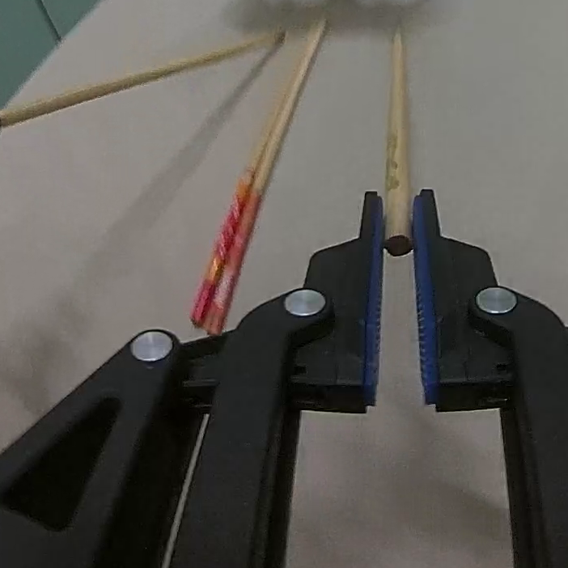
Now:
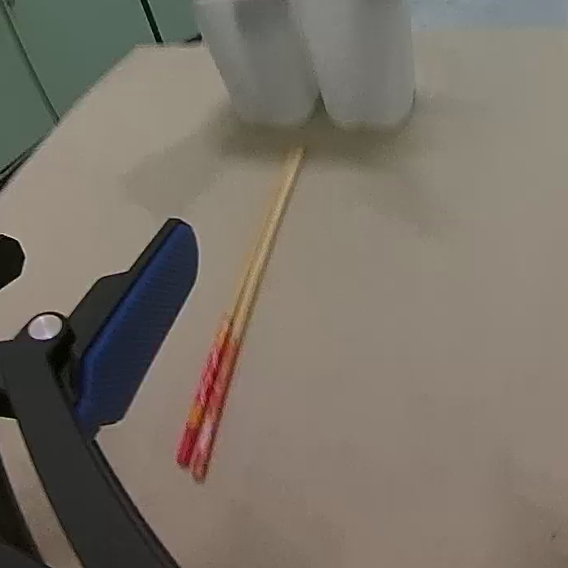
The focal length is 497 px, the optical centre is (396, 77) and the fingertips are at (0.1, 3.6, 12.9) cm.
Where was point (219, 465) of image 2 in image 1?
[236, 318]
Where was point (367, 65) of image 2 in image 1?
out of view
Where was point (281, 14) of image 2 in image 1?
out of view
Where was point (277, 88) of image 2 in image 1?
out of view
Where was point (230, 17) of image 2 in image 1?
out of view
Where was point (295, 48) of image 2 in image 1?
out of view
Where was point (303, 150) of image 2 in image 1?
[325, 22]
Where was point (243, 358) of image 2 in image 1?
[264, 211]
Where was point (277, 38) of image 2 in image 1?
out of view
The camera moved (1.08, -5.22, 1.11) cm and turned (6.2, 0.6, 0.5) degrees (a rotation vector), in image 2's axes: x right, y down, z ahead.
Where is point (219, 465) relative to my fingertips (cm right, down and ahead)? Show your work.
Match in image 1: (236, 318)
Lens distortion: too large to triangulate
Depth ≈ 16.6 cm
Right of the camera ≈ -8.2 cm
Down from the camera ≈ 18.0 cm
Offset = (right, down, depth) - fingertips = (-8.2, 18.0, 16.6) - (0.1, 3.6, 12.9) = (-8.3, 14.4, 3.7) cm
Between the fingers? no
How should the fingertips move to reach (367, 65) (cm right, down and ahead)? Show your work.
Match in image 1: out of view, so can't triangulate
Depth ≈ 32.4 cm
Right of the camera = (x - centre x) * depth / focal length = (367 - 396) * 32.4 / 497 = -1.9 cm
Down from the camera = (y - centre y) * depth / focal length = (65 - 77) * 32.4 / 497 = -0.8 cm
Offset = (right, down, depth) - fingertips = (-1.9, -0.8, 32.4) - (0.1, 3.6, 12.9) = (-2.0, -4.4, 19.5) cm
Between the fingers? no
